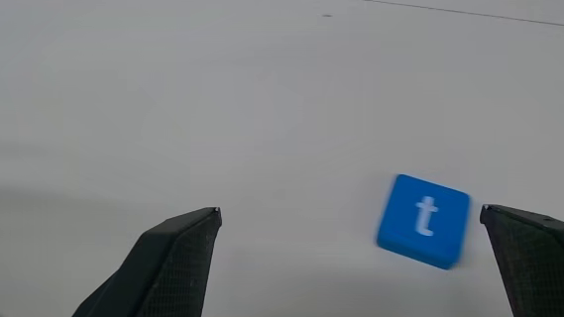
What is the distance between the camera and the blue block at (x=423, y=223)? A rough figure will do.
The distance between the lens and the blue block at (x=423, y=223) is 163 millimeters.

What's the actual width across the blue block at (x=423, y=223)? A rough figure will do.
The blue block at (x=423, y=223) measures 35 millimeters across.

